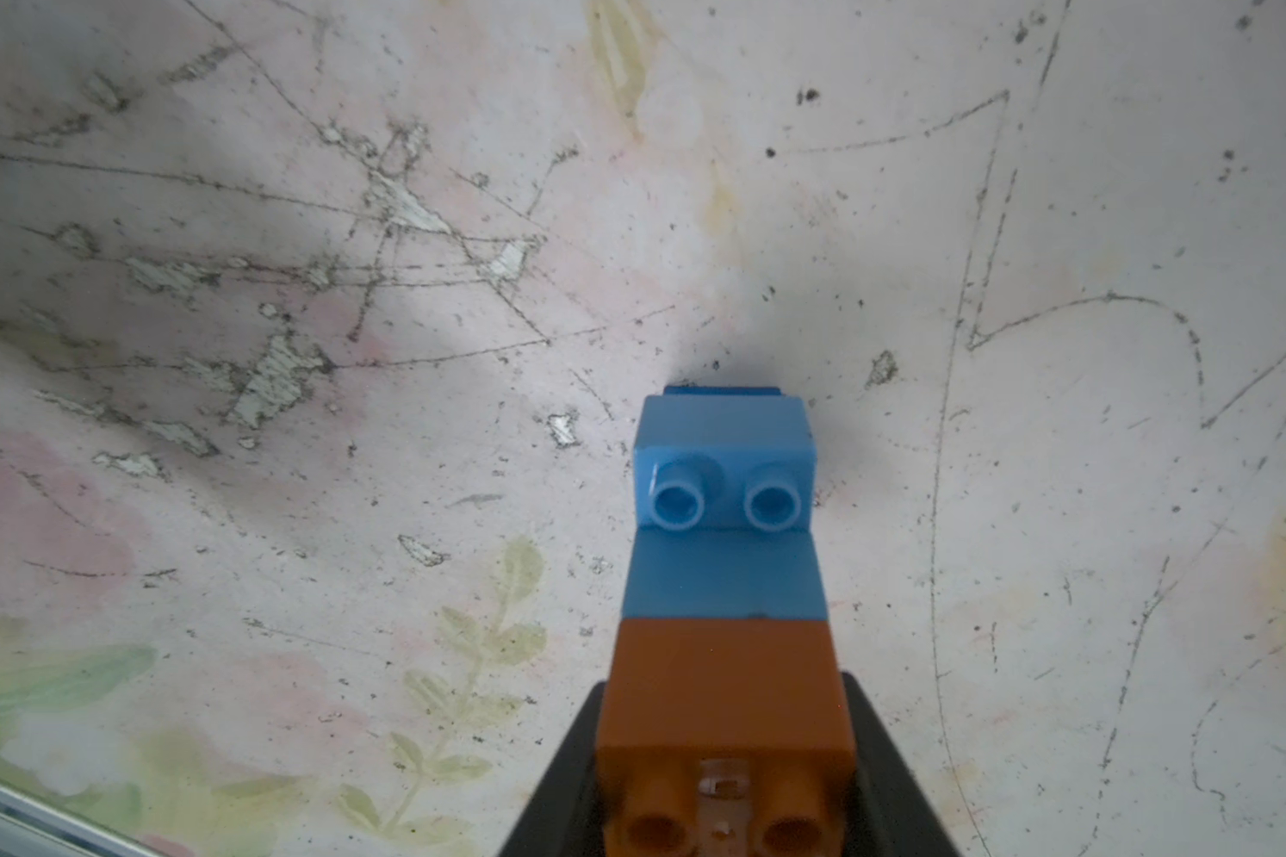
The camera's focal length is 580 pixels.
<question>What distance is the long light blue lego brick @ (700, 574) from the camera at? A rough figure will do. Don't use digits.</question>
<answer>Four inches</answer>
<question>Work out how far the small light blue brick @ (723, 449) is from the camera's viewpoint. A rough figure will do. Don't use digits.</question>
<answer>Four inches</answer>
